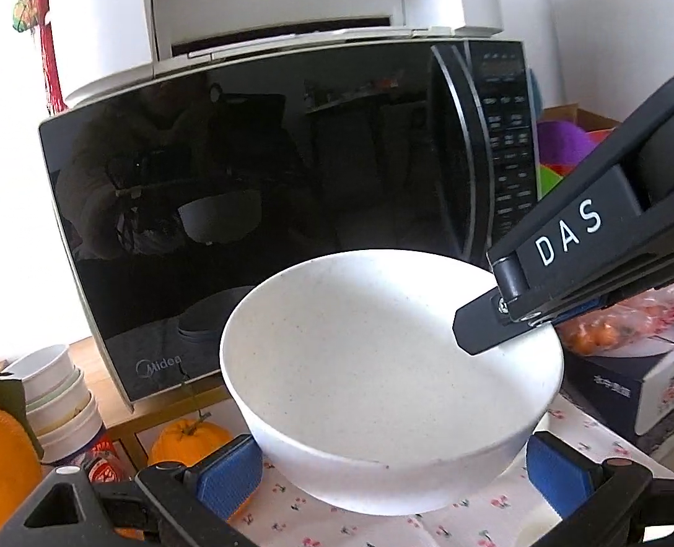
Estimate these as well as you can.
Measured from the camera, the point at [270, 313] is 17.0 centimetres away.
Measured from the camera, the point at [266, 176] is 35.7 centimetres away.
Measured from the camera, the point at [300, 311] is 17.8 centimetres away.
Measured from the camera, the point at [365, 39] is 36.6 centimetres away.
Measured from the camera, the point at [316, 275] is 18.6 centimetres away.
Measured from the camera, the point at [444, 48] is 37.7 centimetres away.
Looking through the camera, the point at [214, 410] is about 42.6 centimetres away.
